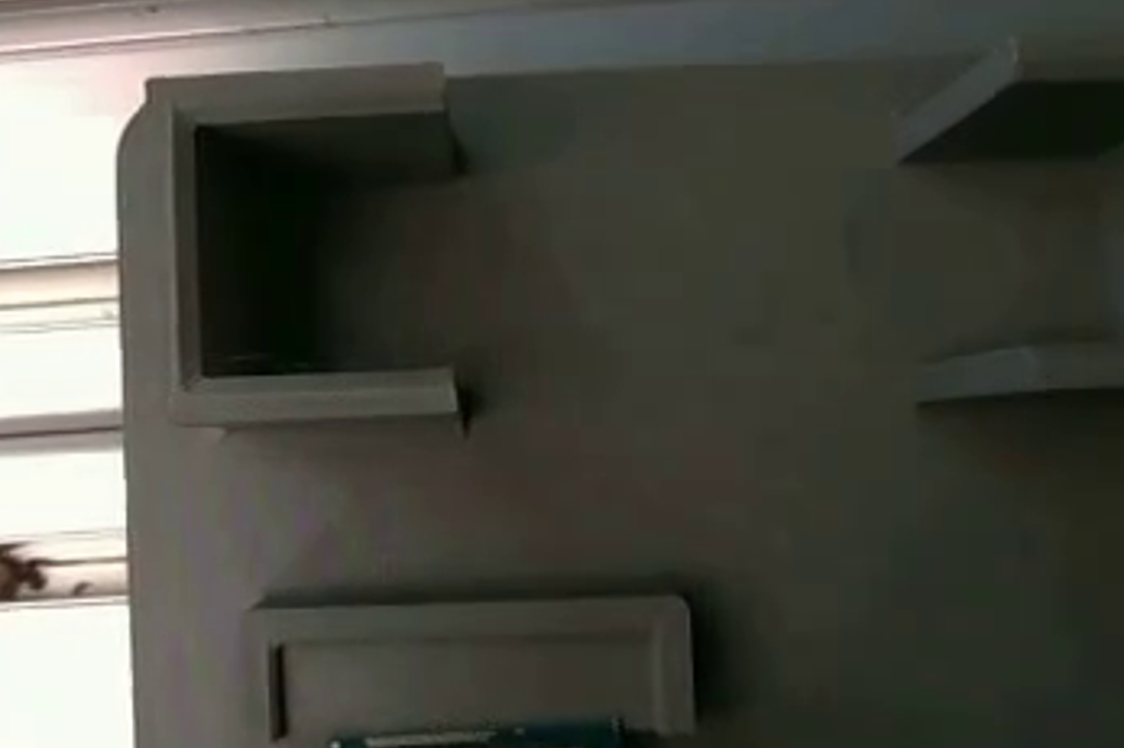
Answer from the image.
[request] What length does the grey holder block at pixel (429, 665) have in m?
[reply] 0.055 m
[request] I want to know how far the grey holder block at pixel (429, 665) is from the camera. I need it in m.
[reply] 0.167 m
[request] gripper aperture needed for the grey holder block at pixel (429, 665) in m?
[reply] 0.016 m
